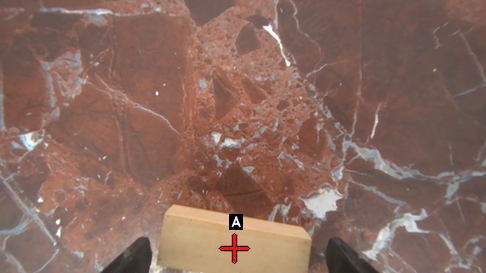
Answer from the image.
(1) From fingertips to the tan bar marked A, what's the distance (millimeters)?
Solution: About 2mm
